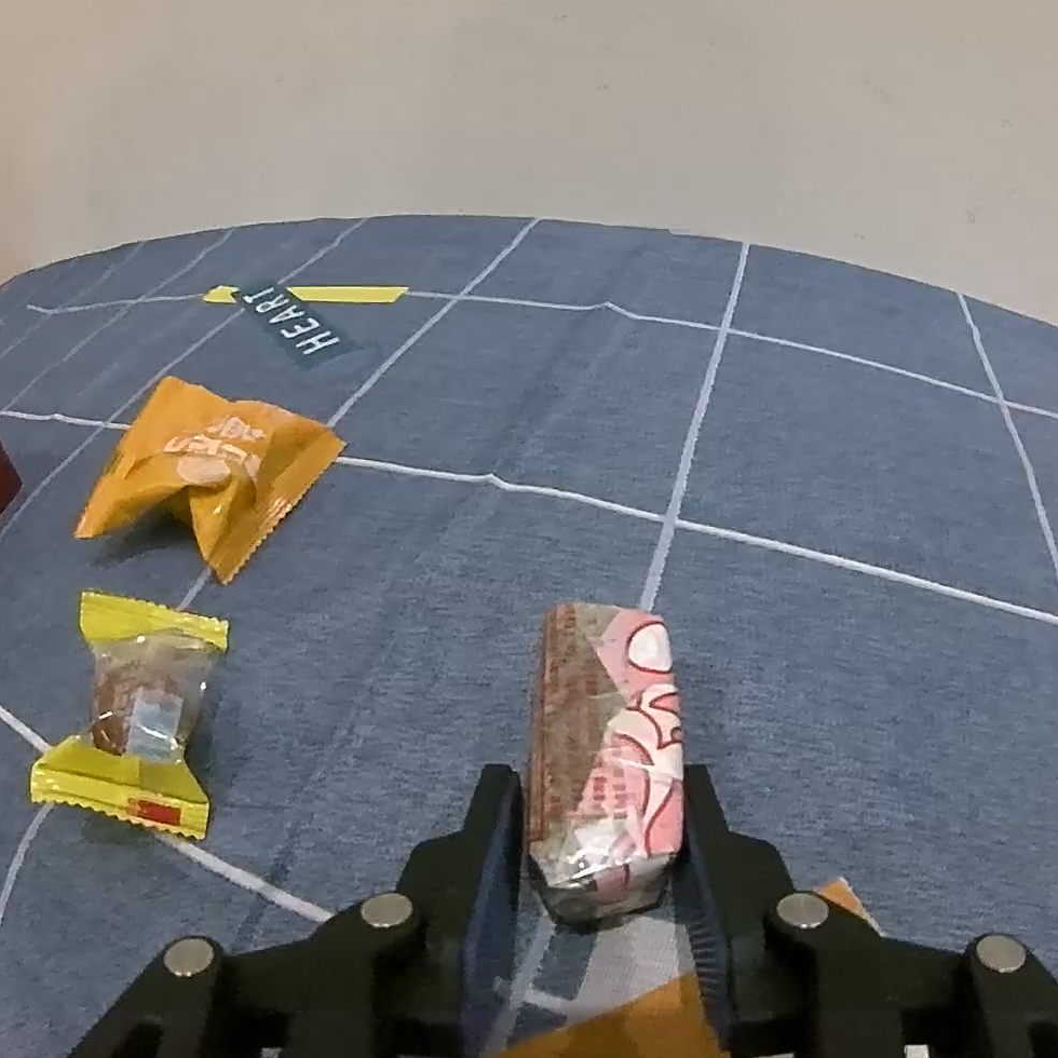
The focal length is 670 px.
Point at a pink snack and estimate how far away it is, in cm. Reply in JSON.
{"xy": [606, 707], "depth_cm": 10.7}
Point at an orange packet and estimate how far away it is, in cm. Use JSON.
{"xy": [234, 468], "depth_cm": 16.5}
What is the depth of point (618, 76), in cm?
27.9
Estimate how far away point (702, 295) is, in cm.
28.2
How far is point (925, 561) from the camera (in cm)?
17.2
